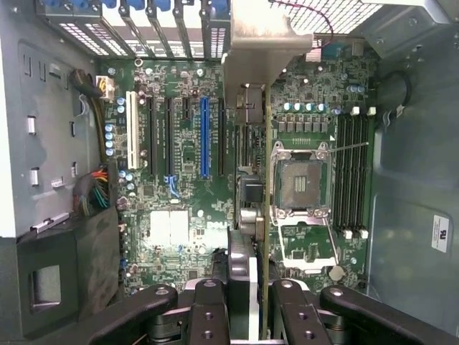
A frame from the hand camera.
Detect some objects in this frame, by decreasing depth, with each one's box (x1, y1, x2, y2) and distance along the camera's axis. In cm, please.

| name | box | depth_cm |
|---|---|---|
| green motherboard | [101, 49, 377, 294] | 33.2 |
| black cable | [382, 70, 412, 106] | 28.8 |
| multicolored cable bundle | [73, 167, 110, 216] | 27.7 |
| black cable | [73, 172, 95, 197] | 26.9 |
| black cable | [70, 69, 106, 162] | 25.8 |

